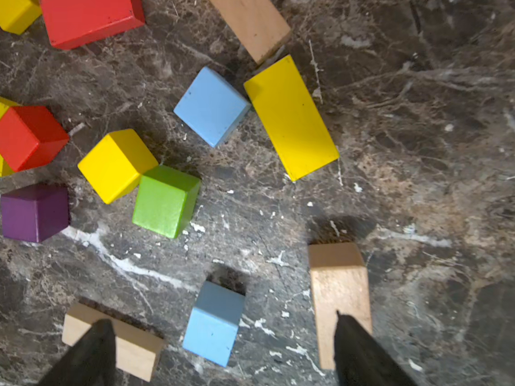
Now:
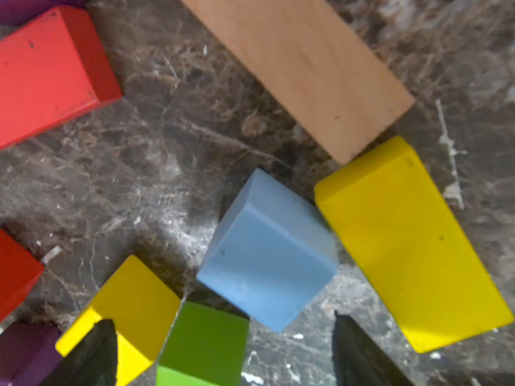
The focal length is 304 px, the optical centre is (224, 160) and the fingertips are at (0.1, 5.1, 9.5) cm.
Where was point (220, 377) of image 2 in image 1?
[178, 186]
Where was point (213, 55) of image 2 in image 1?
[199, 5]
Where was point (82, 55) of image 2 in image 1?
out of view
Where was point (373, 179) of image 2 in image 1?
[270, 70]
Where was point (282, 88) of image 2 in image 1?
[229, 18]
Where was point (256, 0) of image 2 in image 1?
out of view
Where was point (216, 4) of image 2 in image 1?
out of view
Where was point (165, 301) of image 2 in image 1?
[148, 156]
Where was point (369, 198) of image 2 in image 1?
[268, 80]
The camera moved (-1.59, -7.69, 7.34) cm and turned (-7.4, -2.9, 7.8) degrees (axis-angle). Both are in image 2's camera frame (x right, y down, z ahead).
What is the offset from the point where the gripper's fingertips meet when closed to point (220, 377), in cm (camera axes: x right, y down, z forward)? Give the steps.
Match in image 1: (178, 186)
Lens distortion: small
With the camera's turn undone = (178, 186) rotated by (7.4, 2.9, -7.8) degrees = (195, 152)
Disparity in y = 152 - 377 = -225 px
Pixels from centre = 152 - 160 = -8 px
Depth = (focal length * move down - pixels from centre * move ahead) / disparity = (304 * (-7.69) - (-8) * 7.34) / (-225) = (-2337.76 - (-58.72)) / (-225) = -2279.04 / (-225) = 10.1 cm
Right of the camera: about -0.1 cm
Down from the camera: about 6.7 cm
From the fingertips = (right, down, depth) - fingertips = (-0.1, 6.7, 10.1) - (0.1, 5.1, 9.5) = (-0.2, 1.6, 0.6) cm
Between the fingers? maybe
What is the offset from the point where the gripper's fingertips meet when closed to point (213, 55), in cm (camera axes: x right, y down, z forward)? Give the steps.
Match in image 1: (199, 5)
Lens distortion: small, but non-square pixels can throw off triangulation
Estimated depth: about 10.0 cm
Right of the camera: about -0.3 cm
Down from the camera: about -3.2 cm
From the fingertips = (right, down, depth) - fingertips = (-0.3, -3.2, 10.0) - (0.1, 5.1, 9.5) = (-0.4, -8.3, 0.5) cm
Between the fingers? no
